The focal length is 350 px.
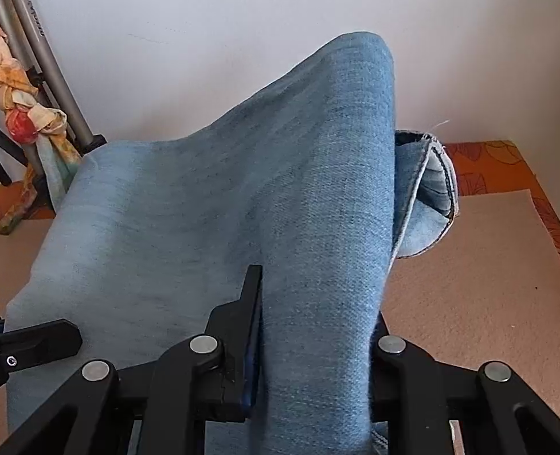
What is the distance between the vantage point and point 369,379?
0.251 feet

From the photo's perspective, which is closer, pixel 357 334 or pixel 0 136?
pixel 357 334

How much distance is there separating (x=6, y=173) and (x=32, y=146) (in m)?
0.213

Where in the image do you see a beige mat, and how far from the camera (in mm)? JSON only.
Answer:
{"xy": [478, 295], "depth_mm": 231}

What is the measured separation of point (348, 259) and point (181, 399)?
53mm

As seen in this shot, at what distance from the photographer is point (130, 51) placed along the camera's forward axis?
274 mm

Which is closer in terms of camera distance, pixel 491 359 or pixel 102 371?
pixel 102 371

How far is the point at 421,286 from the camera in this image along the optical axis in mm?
246

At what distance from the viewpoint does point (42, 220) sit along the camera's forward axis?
34.8 cm

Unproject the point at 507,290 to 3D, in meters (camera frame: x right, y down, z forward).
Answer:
(0.172, 0.053, 0.227)

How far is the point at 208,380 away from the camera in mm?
74

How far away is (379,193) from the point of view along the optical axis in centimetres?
9.8

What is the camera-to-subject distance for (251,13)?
251 millimetres

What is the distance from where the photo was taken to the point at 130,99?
31.3 cm

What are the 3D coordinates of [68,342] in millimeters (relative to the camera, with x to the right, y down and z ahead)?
(-100, 57, 141)

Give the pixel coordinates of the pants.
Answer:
(232, 215)

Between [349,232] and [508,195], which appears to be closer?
[349,232]

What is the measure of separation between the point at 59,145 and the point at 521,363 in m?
0.401

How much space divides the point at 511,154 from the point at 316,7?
0.836ft
